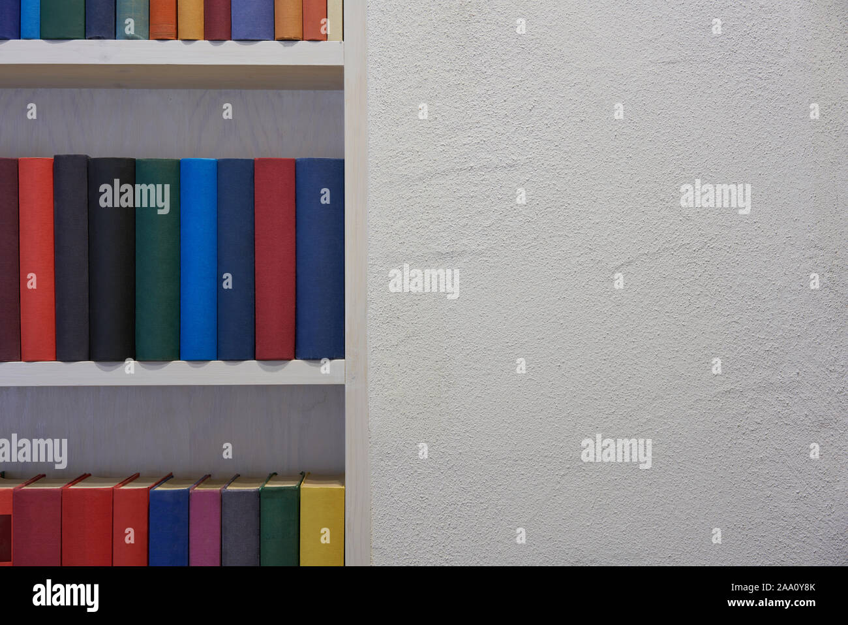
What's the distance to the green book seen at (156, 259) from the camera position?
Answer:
About 87.2 cm
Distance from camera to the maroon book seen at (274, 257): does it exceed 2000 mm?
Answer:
No
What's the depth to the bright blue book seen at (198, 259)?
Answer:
About 87.5 cm
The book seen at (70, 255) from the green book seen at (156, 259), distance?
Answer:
About 8.6 cm
